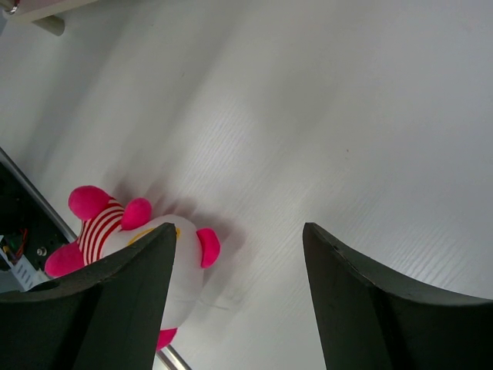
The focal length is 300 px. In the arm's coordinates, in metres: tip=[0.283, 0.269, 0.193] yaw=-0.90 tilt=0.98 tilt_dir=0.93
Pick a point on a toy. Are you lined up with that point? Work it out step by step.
Toy: at (112, 227)
Going straight down, the gripper lands at: (300, 216)
Error right in the picture: about -0.198 m
Error up in the picture: about -0.014 m
Picture right, in the arm's axes = (cos(yaw), sin(yaw)) = (cos(-0.90), sin(-0.90)) = (0.622, -0.783)
Picture up, in the arm's axes = (-sin(yaw), cos(yaw)) = (0.783, 0.622)
Move = error right * picture right + error up * picture up = -0.198 * (0.622, -0.783) + (-0.014) * (0.783, 0.622) = (-0.134, 0.146) m
Goal = tip + move = (0.283, 0.269) + (-0.134, 0.146) = (0.149, 0.415) m
Length of the move = sqrt((-0.134)^2 + 0.146^2) = 0.198 m
Lined up (within 0.02 m)? 0.198 >= 0.02, so no
